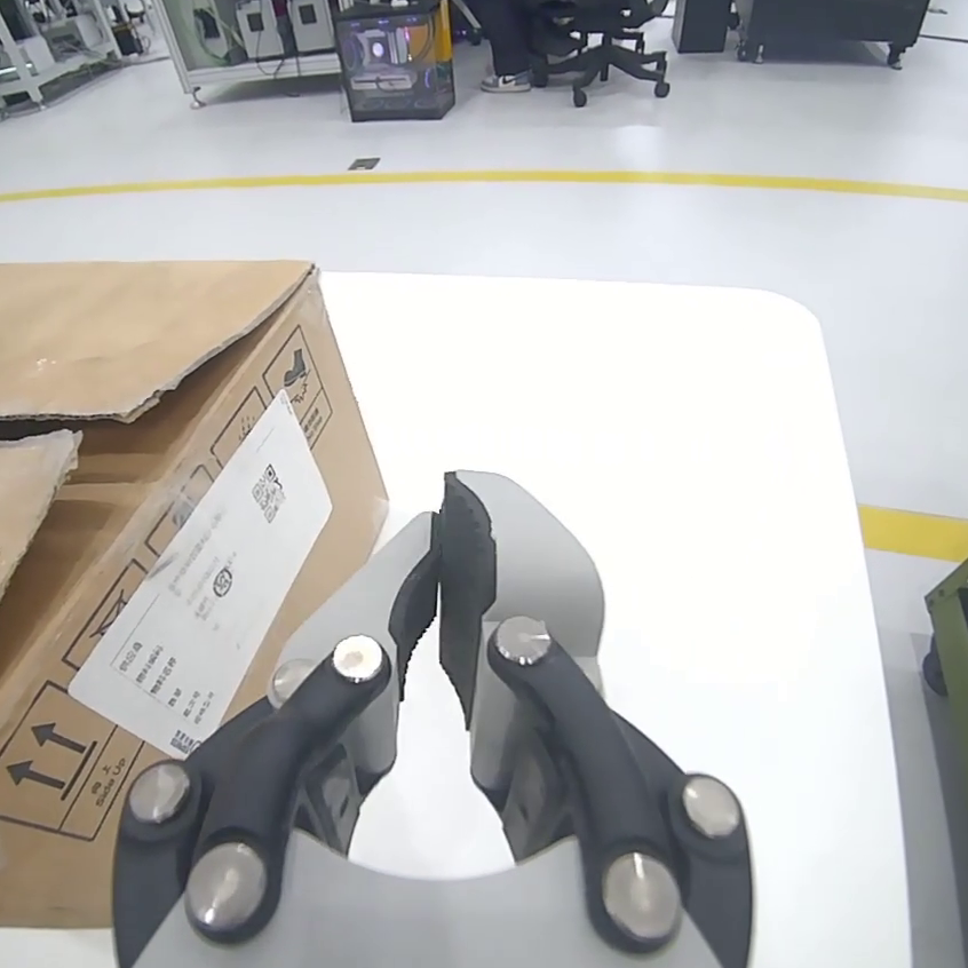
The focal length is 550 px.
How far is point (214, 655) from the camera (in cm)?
20.2
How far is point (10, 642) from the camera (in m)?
0.138
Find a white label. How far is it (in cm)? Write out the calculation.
Position in the image: (204, 596)
Edge pixels: (126, 728), (316, 463)
Size in the image = sqrt((316 - 126)^2 + (728 - 463)^2) = 326 px
Physical size ≈ 12.5 cm
Depth = focal length * physical size / size in the image = 550 * 12.5 / 326 = 21.1 cm
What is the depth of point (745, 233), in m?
1.601
